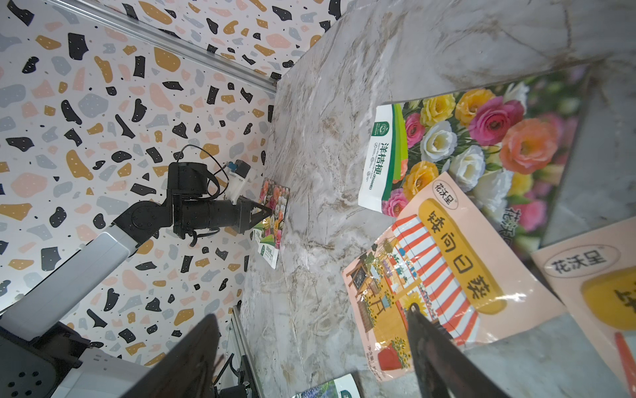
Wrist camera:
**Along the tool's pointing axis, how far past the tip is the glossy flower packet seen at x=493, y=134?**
The glossy flower packet seen at x=493, y=134 is 10.8 cm ahead.

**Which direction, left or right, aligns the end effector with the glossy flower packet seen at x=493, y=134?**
My answer: right.

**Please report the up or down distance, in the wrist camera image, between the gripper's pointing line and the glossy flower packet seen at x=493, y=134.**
Should be 5.2 cm up.

